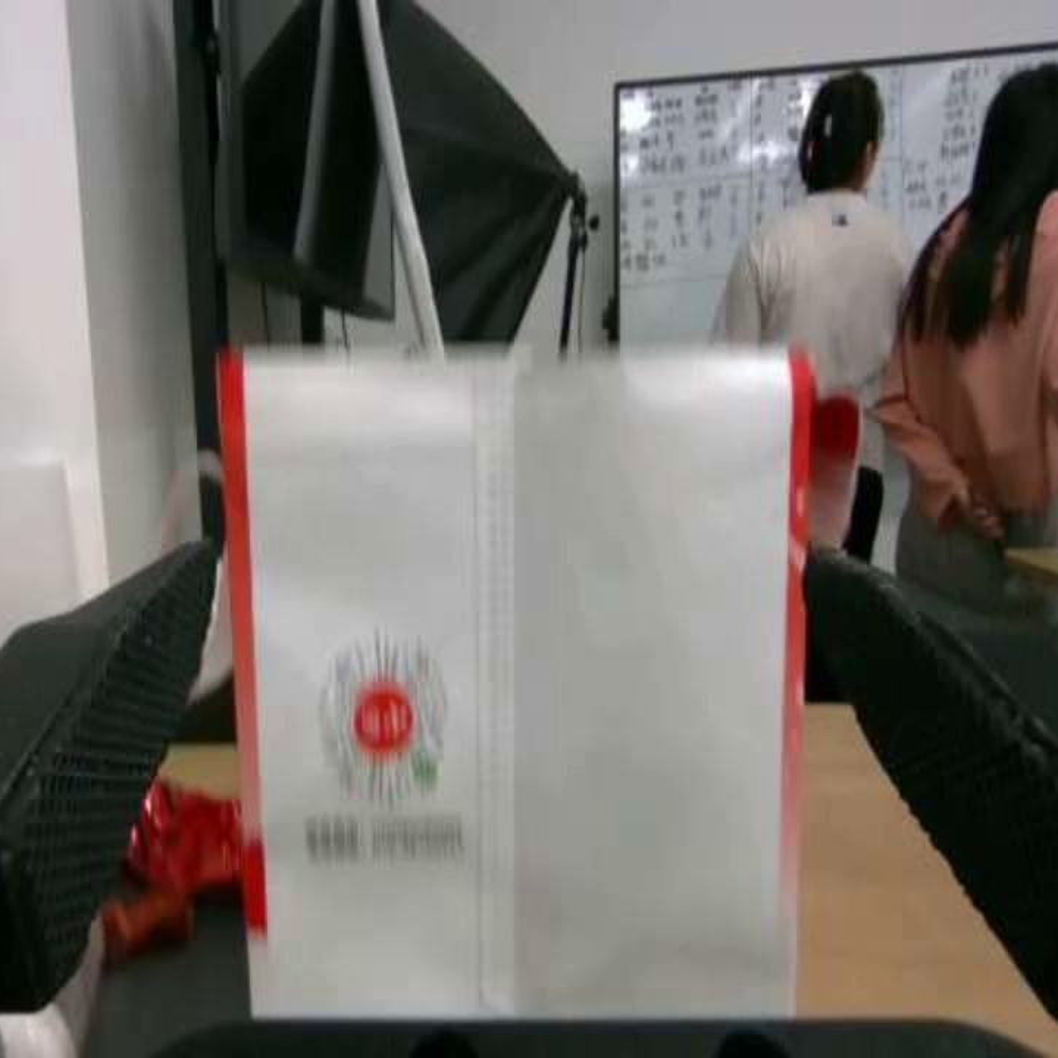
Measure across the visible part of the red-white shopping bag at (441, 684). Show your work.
Actual span ≈ 18.6 cm
Endpoints: (237, 686), (801, 683)
Apparent span = √((801 − 237)² + (686 − 683)²) = 564 px
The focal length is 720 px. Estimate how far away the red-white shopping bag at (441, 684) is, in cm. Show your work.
Distance = focal length × actual span ÷ apparent span = 720 × 18.6 ÷ 564 = 23.7 cm
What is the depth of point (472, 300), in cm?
132.5
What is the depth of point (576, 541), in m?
0.234
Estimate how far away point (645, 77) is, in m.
2.545
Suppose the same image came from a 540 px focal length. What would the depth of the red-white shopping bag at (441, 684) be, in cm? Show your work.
Distance = focal length × actual span ÷ apparent span = 540 × 18.6 ÷ 564 = 17.8 cm
